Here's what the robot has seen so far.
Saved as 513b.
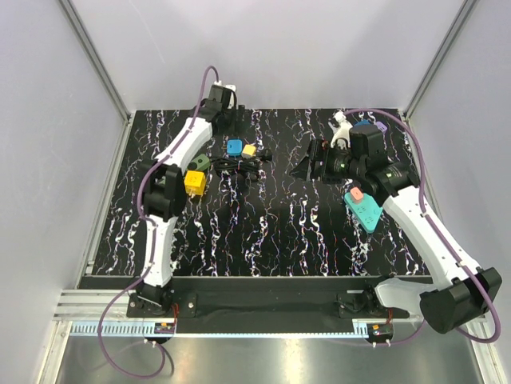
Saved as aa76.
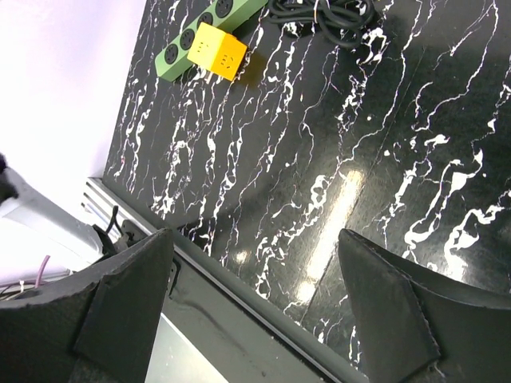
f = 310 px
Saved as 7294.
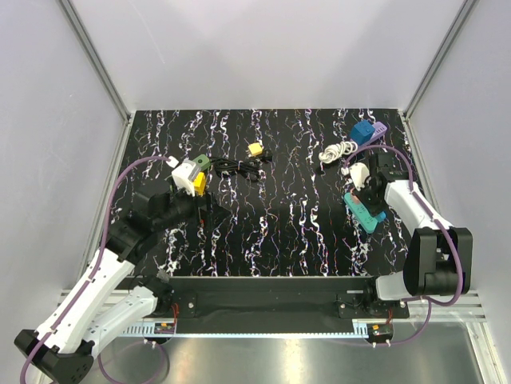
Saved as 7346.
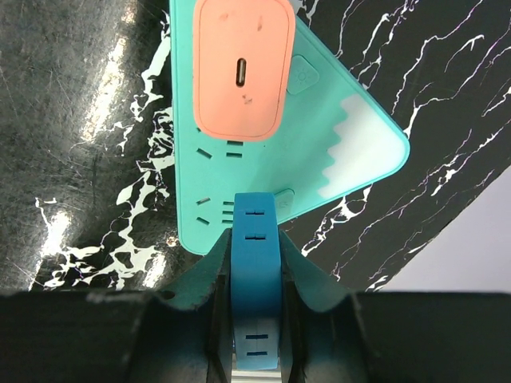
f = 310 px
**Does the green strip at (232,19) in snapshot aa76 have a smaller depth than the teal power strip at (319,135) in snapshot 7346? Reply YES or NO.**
NO

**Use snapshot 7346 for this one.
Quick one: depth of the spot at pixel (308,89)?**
around 131 millimeters

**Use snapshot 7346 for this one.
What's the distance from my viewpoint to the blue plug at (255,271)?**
around 98 millimeters

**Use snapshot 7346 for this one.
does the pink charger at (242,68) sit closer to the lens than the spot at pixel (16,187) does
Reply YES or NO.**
YES

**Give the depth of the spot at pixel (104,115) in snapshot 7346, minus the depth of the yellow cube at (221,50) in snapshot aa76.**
-302 millimeters

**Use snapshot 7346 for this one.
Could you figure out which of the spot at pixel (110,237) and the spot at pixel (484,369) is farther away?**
the spot at pixel (110,237)

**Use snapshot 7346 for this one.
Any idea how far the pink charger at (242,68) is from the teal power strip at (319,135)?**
around 65 millimeters

